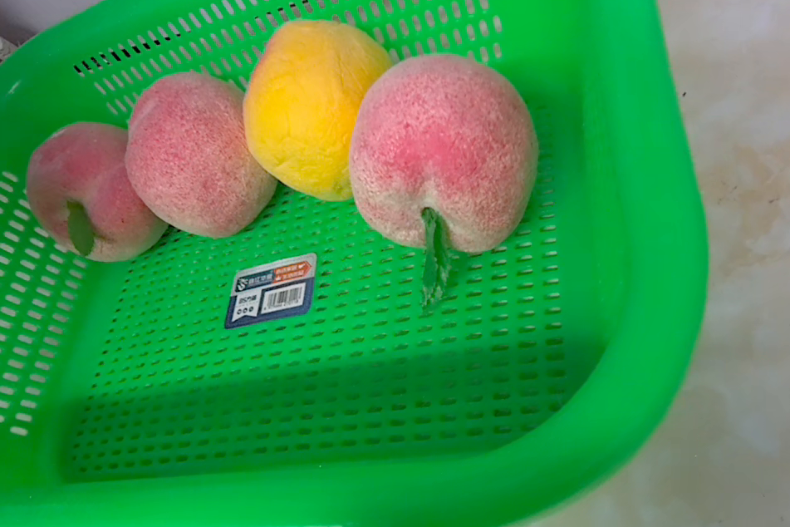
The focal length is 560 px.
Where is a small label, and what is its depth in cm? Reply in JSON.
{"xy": [272, 293], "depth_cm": 30.4}
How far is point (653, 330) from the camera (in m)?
0.122
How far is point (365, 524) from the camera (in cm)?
13.5
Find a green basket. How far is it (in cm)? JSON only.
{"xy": [56, 403], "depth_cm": 32.1}
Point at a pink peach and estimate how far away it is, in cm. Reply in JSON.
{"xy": [444, 136], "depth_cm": 21.4}
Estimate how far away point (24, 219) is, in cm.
32.7
